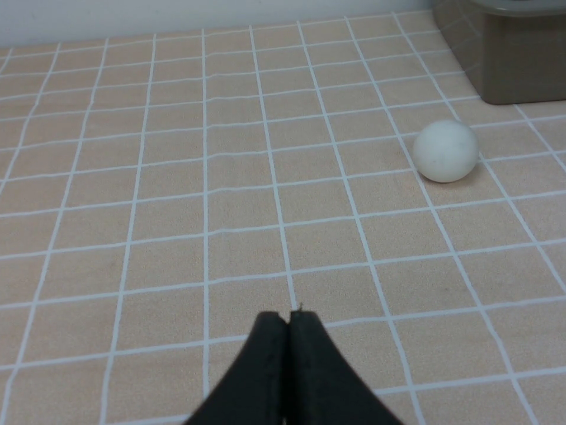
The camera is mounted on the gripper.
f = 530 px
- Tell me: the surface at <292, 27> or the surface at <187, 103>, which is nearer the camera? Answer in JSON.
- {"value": "surface at <187, 103>"}
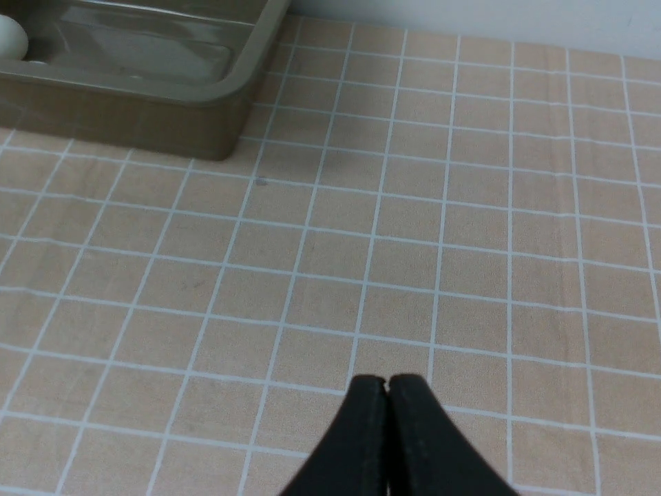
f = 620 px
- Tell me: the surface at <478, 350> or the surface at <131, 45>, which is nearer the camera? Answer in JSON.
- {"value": "surface at <478, 350>"}
